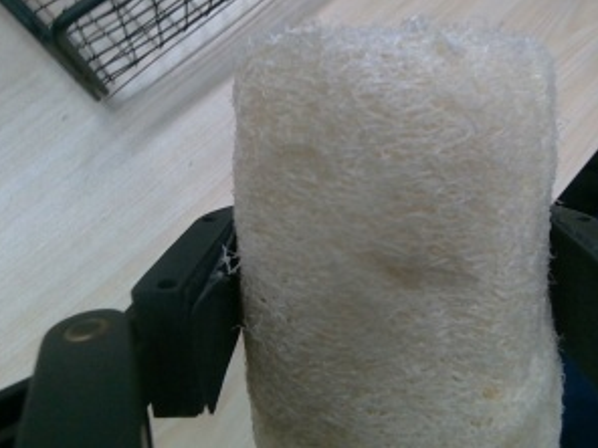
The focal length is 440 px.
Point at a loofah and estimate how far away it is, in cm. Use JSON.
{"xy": [394, 150], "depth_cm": 6.5}
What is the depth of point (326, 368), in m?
0.073
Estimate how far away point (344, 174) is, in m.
0.067
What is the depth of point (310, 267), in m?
0.071
